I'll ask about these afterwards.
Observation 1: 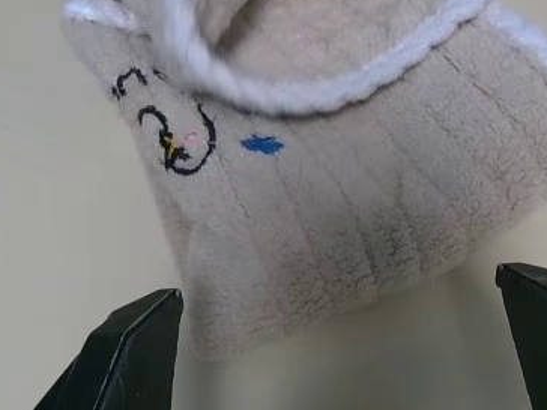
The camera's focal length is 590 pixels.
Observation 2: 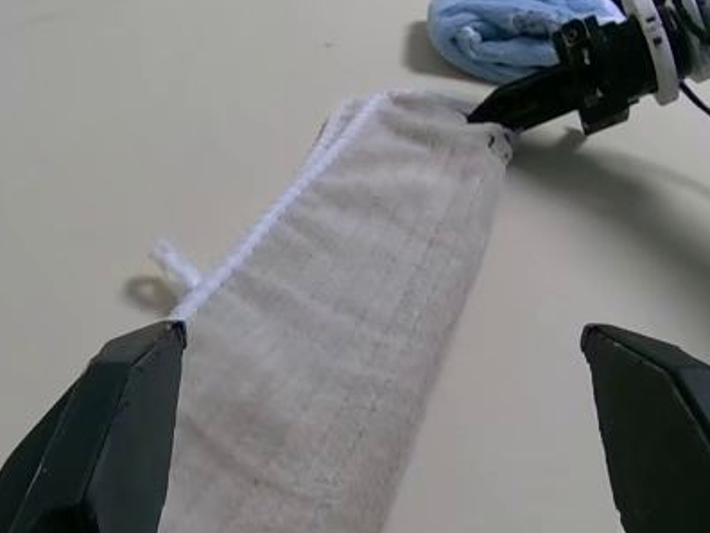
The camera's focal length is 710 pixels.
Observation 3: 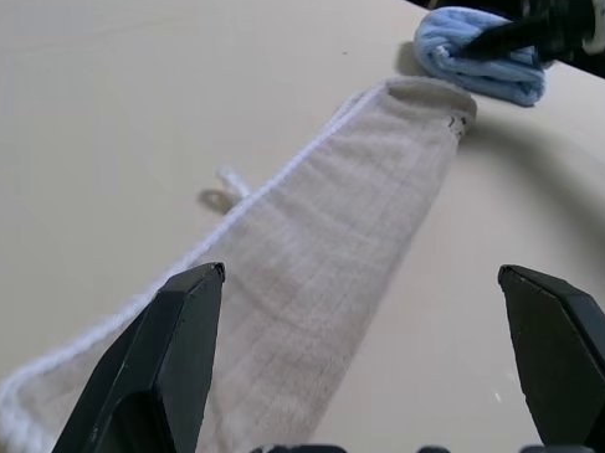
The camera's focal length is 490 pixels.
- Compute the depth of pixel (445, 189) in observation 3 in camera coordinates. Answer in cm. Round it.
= 39
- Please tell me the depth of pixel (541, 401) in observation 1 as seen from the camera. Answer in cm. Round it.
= 10
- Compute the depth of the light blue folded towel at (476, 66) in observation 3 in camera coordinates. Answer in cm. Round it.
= 54
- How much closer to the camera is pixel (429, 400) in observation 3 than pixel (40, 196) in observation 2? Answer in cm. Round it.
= 11
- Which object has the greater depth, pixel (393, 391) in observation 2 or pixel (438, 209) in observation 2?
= pixel (438, 209) in observation 2
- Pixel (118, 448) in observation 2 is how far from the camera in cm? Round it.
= 9
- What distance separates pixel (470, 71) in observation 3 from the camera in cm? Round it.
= 54
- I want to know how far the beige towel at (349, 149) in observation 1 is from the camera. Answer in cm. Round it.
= 17
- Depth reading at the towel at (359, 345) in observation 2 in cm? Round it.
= 30
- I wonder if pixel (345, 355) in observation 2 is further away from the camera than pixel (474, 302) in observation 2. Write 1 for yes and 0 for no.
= 0
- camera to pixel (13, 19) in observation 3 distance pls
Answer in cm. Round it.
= 49
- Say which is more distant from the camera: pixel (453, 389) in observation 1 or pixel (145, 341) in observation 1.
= pixel (453, 389) in observation 1
